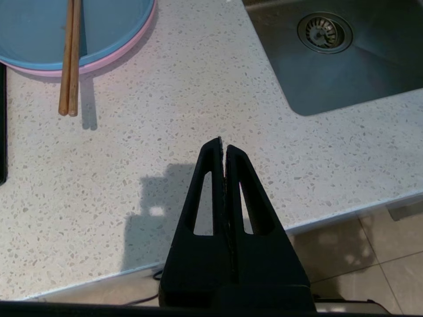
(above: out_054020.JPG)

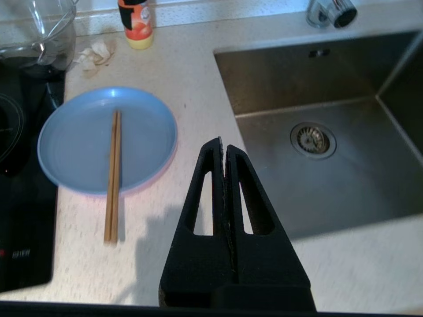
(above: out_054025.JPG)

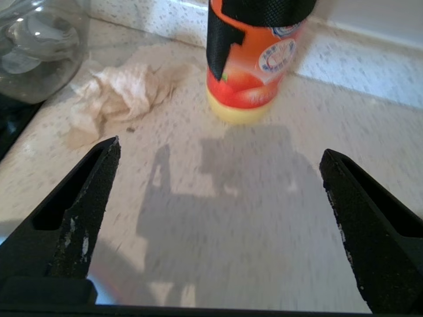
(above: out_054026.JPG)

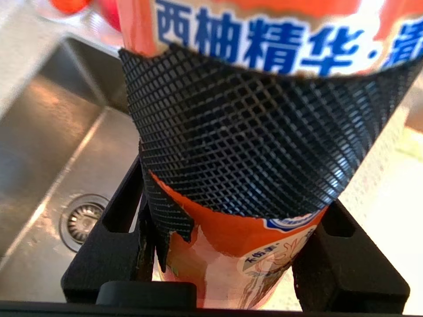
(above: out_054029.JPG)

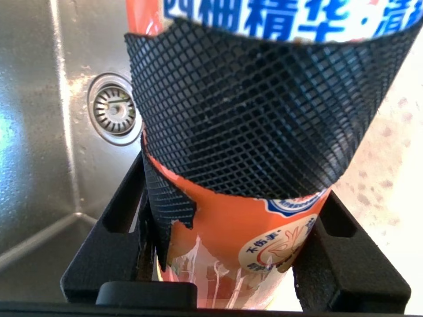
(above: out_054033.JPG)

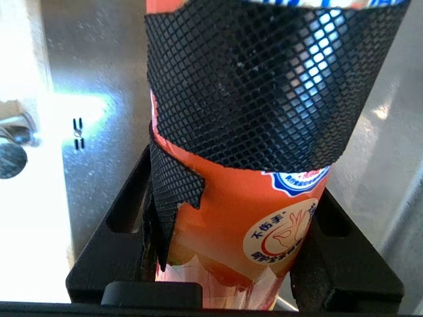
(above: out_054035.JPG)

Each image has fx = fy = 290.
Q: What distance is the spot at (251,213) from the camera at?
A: Roughly 3.0 inches from the viewpoint.
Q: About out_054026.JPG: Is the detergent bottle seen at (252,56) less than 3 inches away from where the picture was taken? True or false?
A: False.
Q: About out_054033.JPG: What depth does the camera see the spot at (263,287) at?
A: I'd estimate 3.7 inches.
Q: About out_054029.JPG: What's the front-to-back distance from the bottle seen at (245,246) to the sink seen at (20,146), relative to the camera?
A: 15.0 inches.
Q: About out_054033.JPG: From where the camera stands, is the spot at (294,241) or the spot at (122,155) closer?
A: It looks like the spot at (294,241) is nearer.
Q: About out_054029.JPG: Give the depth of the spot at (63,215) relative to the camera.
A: That's 21.8 inches.
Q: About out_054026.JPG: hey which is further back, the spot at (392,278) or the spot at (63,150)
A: I think the spot at (63,150).
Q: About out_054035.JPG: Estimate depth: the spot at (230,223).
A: Roughly 3.0 inches.
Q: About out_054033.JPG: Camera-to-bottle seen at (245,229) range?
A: 3.0 inches from the camera.
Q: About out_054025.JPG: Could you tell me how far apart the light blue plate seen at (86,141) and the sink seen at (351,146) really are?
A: Around 24.7 inches, point to point.
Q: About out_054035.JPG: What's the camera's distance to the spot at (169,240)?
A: Its depth is about 3.5 inches.
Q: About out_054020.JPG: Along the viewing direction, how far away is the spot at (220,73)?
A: Around 12.5 inches.
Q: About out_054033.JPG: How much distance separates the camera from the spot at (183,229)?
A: That's 3.3 inches.
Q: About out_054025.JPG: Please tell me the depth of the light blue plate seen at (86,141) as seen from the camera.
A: 17.3 inches or so.
